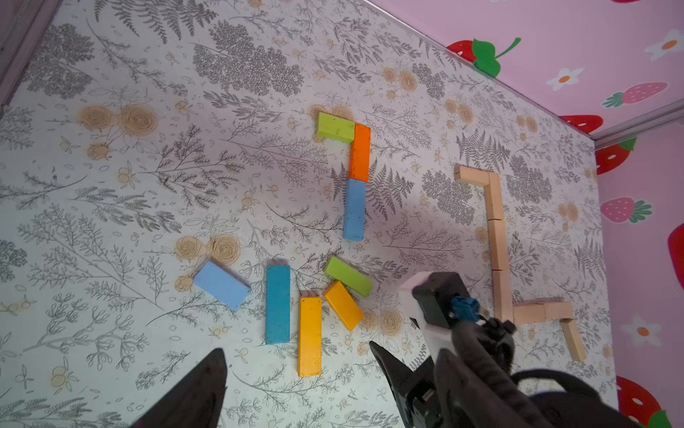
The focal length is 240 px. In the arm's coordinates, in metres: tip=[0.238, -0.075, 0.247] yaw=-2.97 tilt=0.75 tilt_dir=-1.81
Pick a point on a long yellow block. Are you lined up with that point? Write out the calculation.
Long yellow block: pixel (310, 304)
Spot straight below the gripper: (271, 302)
Gap right in the image ~ 0.050 m
Gap up in the image ~ -0.004 m
Image right, in the arm's axes = (cos(yaw), sin(yaw)) = (cos(-2.97), sin(-2.97)) = (-0.985, -0.171)
Image up, in the arm's axes = (-sin(yaw), cos(yaw)) = (0.171, -0.985)
Move = gap right * image right + gap up * image up = 0.050 * (-0.985, -0.171) + (-0.004) * (0.171, -0.985) = (-0.050, -0.005) m
Goal = tip + move = (0.238, -0.075) + (-0.050, -0.005) = (0.188, -0.080) m
Distance to move = sqrt((-0.050)**2 + (-0.005)**2) = 0.050 m
Lined up (within 0.02 m)? 0.050 >= 0.02, so no
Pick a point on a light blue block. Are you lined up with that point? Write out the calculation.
Light blue block: pixel (355, 199)
Spot straight below the gripper: (271, 302)
Gap right in the image ~ 0.117 m
Gap up in the image ~ 0.134 m
Image right, in the arm's axes = (cos(yaw), sin(yaw)) = (cos(-2.97), sin(-2.97)) = (-0.985, -0.171)
Image up, in the arm's axes = (-sin(yaw), cos(yaw)) = (0.171, -0.985)
Move = gap right * image right + gap up * image up = 0.117 * (-0.985, -0.171) + 0.134 * (0.171, -0.985) = (-0.092, -0.152) m
Goal = tip + move = (0.238, -0.075) + (-0.092, -0.152) = (0.146, -0.227) m
Distance to move = sqrt((-0.092)**2 + (-0.152)**2) = 0.178 m
Lined up (within 0.02 m)? 0.178 >= 0.02, so no
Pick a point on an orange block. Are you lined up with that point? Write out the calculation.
Orange block: pixel (359, 161)
Spot straight below the gripper: (271, 302)
Gap right in the image ~ 0.125 m
Gap up in the image ~ 0.194 m
Image right, in the arm's axes = (cos(yaw), sin(yaw)) = (cos(-2.97), sin(-2.97)) = (-0.985, -0.171)
Image up, in the arm's axes = (-sin(yaw), cos(yaw)) = (0.171, -0.985)
Move = gap right * image right + gap up * image up = 0.125 * (-0.985, -0.171) + 0.194 * (0.171, -0.985) = (-0.090, -0.212) m
Goal = tip + move = (0.238, -0.075) + (-0.090, -0.212) = (0.148, -0.287) m
Distance to move = sqrt((-0.090)**2 + (-0.212)**2) = 0.230 m
Lined up (within 0.02 m)? 0.230 >= 0.02, so no
